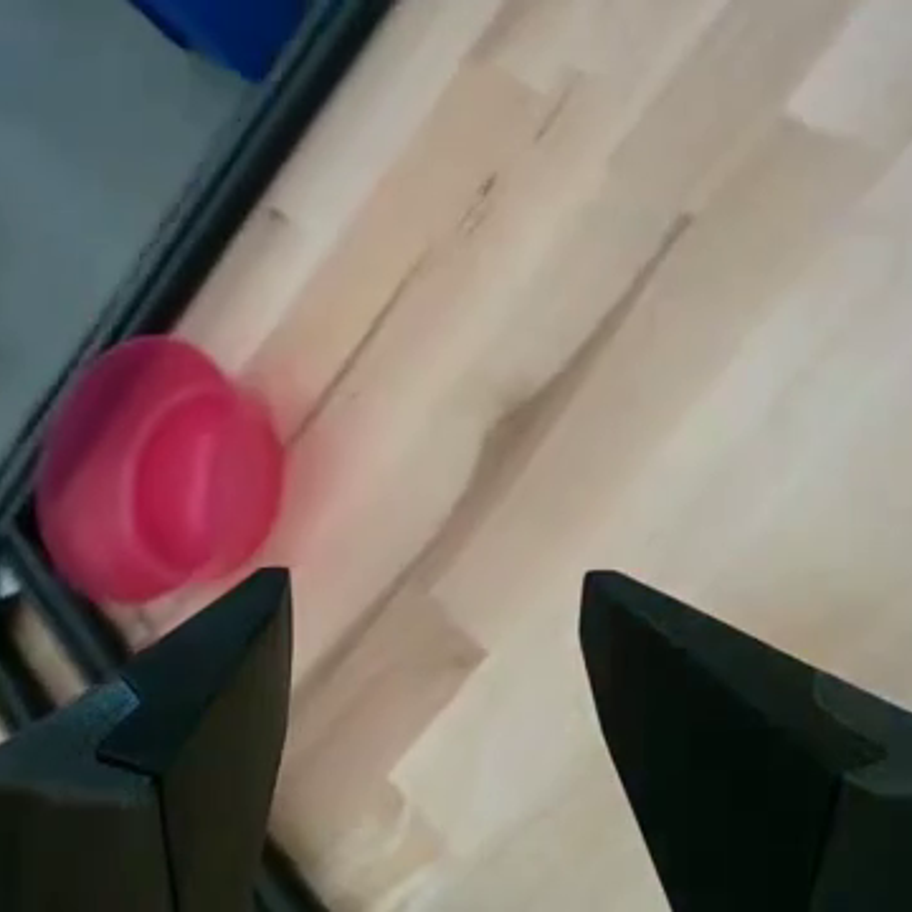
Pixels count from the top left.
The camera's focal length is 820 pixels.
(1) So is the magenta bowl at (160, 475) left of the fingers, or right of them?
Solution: left
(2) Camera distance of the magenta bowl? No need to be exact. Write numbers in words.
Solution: forty-one centimetres
